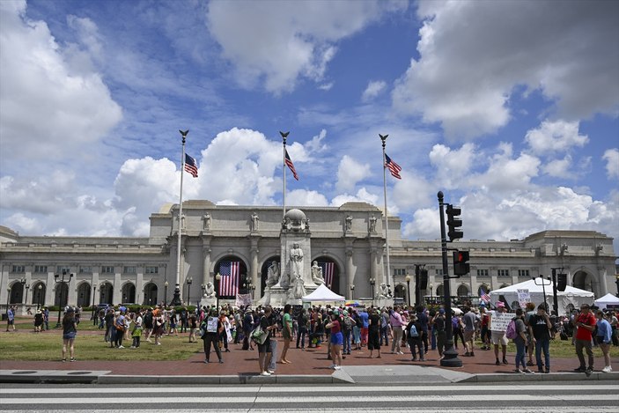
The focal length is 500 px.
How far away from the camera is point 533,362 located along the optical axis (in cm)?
1769

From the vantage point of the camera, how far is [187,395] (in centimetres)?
1159

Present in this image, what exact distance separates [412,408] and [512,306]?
32805mm

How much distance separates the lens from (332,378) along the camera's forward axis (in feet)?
45.3

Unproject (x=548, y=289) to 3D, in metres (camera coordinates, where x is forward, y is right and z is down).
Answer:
(39.84, 19.15, 6.62)

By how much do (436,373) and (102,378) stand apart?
9.52 meters

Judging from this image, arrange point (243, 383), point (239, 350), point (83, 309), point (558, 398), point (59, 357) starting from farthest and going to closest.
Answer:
point (83, 309)
point (239, 350)
point (59, 357)
point (243, 383)
point (558, 398)

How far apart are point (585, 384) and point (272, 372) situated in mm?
8624

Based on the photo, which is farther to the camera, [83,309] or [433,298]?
[433,298]

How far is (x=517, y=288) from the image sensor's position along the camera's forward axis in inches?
1474

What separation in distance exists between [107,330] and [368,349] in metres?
14.2

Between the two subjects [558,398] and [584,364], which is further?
[584,364]

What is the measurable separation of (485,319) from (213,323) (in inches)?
540

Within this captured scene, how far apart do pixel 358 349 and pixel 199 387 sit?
1267 cm

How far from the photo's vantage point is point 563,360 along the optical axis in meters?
18.3

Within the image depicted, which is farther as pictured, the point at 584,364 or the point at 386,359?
the point at 386,359

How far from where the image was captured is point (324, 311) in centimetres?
2983

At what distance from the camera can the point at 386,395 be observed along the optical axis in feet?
38.0

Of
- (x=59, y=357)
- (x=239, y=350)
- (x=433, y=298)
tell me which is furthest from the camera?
(x=433, y=298)

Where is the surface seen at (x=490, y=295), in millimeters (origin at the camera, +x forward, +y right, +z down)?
(42094, 15246, 7512)

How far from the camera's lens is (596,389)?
488 inches

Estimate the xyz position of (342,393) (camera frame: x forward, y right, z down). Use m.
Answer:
(11.96, 0.78, 4.48)

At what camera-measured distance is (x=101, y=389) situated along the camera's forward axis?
12.4 meters
